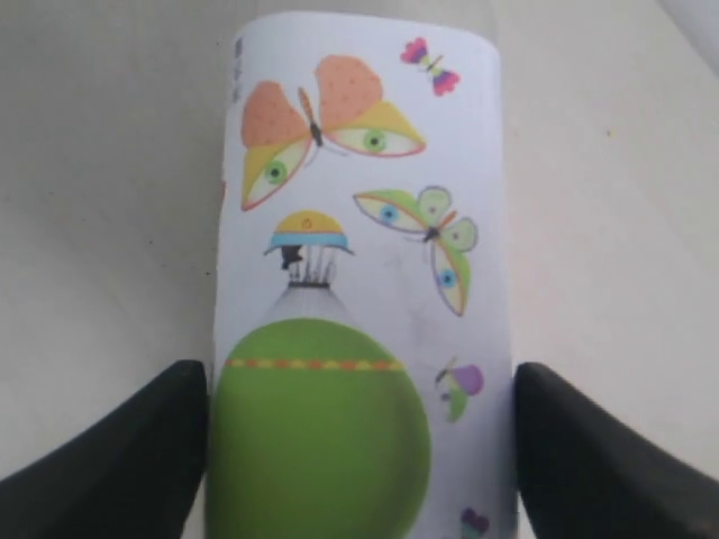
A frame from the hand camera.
1. how far r the fingers from the bottle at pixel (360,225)
Answer in millimeters. Leave out the unit.
41
